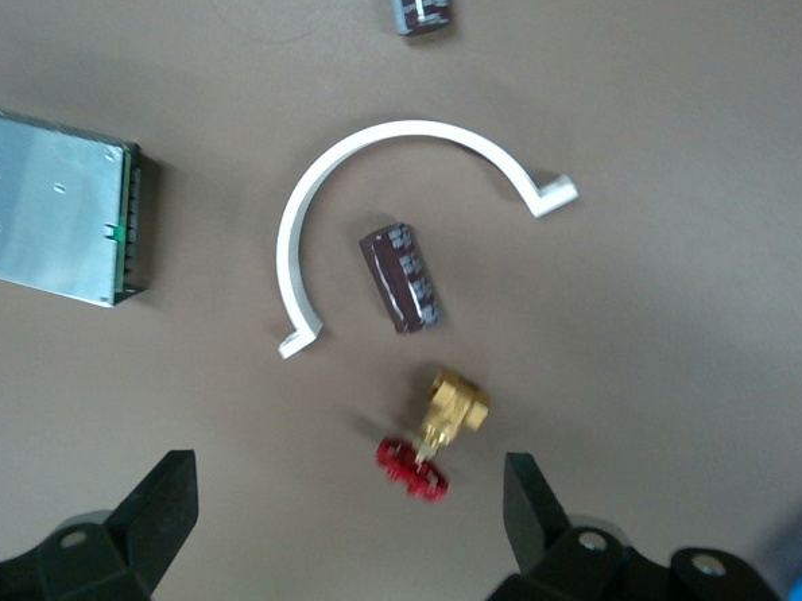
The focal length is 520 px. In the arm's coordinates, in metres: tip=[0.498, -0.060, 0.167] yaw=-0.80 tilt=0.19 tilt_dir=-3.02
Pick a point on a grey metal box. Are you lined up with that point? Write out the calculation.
Grey metal box: at (43, 204)
Where the gripper would land: (394, 326)
Gap right in the picture ≈ -0.205 m
Gap up in the picture ≈ 0.076 m
Picture right, in the arm's axes = (cos(yaw), sin(yaw)) = (cos(-0.80), sin(-0.80)) = (0.697, -0.717)
Picture up, in the arm's axes = (-sin(yaw), cos(yaw)) = (0.717, 0.697)
Move = gap right × picture right + gap up × picture up = -0.205 × (0.697, -0.717) + 0.076 × (0.717, 0.697) = (-0.088, 0.200) m
Target = tip + move = (0.498, -0.060) + (-0.088, 0.200) = (0.410, 0.140) m
Distance to move = √((-0.088)² + 0.200²) = 0.219 m
Lined up (within 0.02 m)? 0.219 ≥ 0.02, so no
